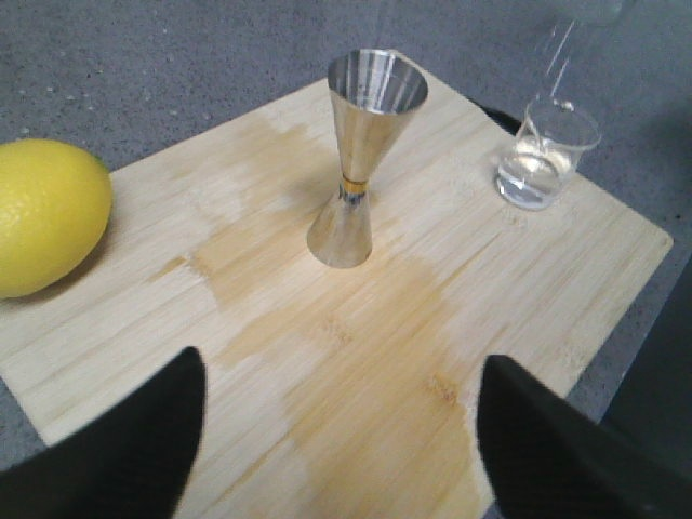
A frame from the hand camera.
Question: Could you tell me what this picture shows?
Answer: A shiny metal jigger, a yellow lemon-like fruit and a small clear glass sit on a light wooden board on a dark speckled surface, with the blurry dark tips of a gripper in the foreground.

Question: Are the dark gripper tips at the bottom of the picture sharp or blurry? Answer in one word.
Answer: Blurry

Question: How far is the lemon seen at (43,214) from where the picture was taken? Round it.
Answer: approximately 24cm

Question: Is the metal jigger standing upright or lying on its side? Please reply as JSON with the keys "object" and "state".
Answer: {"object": "jigger", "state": "upright"}

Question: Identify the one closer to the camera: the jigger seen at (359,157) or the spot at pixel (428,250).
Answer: the jigger seen at (359,157)

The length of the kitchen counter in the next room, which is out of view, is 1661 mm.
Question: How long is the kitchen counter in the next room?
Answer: The kitchen counter in the next room is 1661 mm long.

